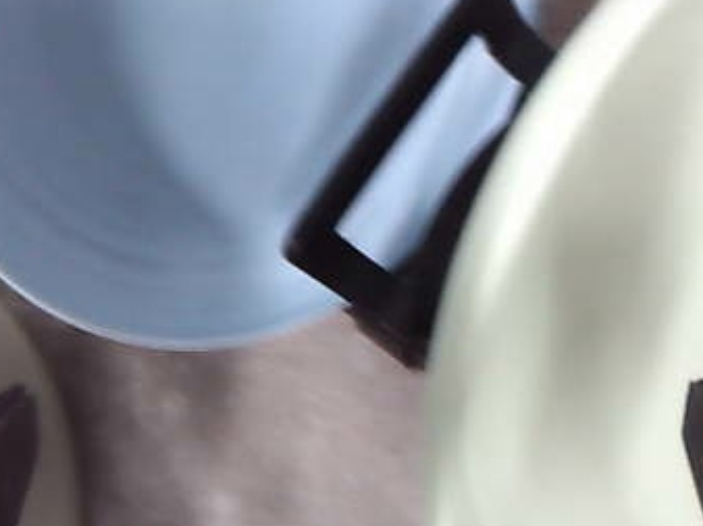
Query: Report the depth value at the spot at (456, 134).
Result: Estimated at 315 millimetres.
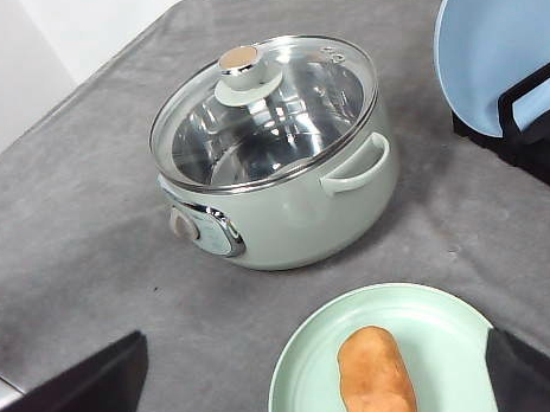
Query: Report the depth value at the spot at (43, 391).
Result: Estimated at 97 millimetres.
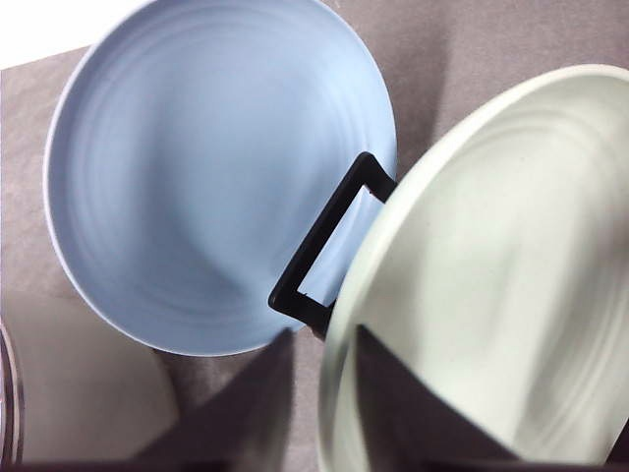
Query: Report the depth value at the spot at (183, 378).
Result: Estimated at 342 millimetres.
